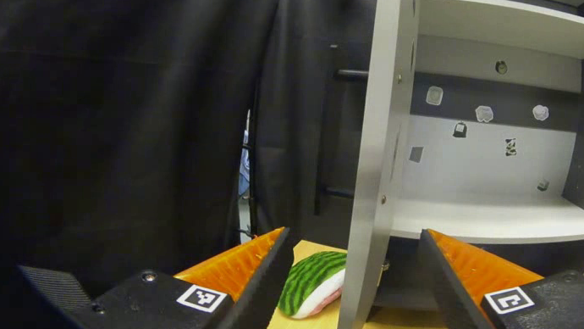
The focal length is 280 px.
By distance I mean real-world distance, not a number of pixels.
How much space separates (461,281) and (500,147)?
24.42 inches

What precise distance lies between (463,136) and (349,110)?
32.0 centimetres

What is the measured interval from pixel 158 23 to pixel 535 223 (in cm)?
88.1

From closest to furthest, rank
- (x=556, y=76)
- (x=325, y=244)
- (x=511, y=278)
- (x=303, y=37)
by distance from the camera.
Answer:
(x=511, y=278), (x=556, y=76), (x=303, y=37), (x=325, y=244)

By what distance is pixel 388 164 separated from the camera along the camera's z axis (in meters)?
0.173

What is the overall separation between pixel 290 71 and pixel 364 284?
697 millimetres

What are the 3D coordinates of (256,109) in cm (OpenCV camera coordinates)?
(-11.1, -17.9, 79.2)

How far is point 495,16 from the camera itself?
311mm

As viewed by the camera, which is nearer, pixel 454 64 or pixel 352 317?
pixel 352 317

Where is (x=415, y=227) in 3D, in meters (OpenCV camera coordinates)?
(0.200, 0.130, 0.418)

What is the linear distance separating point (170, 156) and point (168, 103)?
0.419 feet

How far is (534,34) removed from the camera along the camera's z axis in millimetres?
320

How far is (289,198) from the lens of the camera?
0.852m

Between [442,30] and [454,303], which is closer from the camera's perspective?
[454,303]

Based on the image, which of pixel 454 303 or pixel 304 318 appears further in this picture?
pixel 304 318

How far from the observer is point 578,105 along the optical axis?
37.9cm

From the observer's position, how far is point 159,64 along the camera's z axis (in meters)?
0.477

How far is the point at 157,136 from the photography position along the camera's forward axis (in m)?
0.517

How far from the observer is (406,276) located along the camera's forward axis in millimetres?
514

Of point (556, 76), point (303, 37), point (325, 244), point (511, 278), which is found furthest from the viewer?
point (325, 244)

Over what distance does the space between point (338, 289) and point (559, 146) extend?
26.76 inches

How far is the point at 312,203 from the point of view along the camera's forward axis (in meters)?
0.838

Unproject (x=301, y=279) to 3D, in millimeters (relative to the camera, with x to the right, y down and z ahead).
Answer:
(5, 287, 550)
